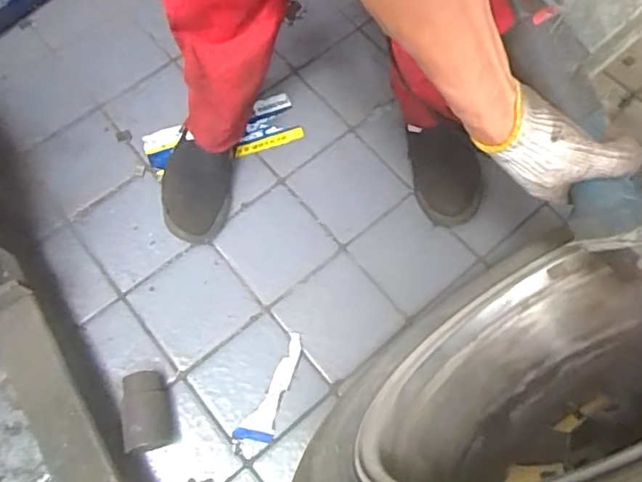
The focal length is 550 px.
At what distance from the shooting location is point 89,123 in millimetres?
956

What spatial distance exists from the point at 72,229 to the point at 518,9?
27.63 inches

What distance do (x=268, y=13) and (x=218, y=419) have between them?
565mm

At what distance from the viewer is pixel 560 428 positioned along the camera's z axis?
2.245 feet

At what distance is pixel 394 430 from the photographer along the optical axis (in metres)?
0.561

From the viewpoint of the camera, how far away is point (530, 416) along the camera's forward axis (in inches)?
26.36

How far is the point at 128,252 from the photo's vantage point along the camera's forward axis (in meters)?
0.852

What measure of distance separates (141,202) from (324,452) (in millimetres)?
529

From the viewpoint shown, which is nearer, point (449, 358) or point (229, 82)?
point (449, 358)

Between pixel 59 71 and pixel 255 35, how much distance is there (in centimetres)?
42.9

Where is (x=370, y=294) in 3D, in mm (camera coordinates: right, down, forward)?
(76, 81, 841)

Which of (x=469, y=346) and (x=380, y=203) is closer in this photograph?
(x=469, y=346)

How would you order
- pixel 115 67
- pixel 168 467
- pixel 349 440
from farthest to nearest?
pixel 115 67 > pixel 168 467 > pixel 349 440

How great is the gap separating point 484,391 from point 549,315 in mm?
123

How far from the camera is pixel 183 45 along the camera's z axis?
28.67 inches

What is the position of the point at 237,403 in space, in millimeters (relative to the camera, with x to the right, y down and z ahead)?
(-118, 231, 781)

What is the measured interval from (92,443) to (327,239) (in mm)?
431

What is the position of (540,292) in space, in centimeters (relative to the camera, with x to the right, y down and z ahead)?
(27.2, 6.3, 68.2)

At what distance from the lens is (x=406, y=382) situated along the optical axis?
2.052 feet

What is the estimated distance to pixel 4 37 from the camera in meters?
1.006

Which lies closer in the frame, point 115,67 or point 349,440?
point 349,440

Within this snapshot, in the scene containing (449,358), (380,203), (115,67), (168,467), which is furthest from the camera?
(115,67)

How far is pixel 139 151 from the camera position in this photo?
3.022ft
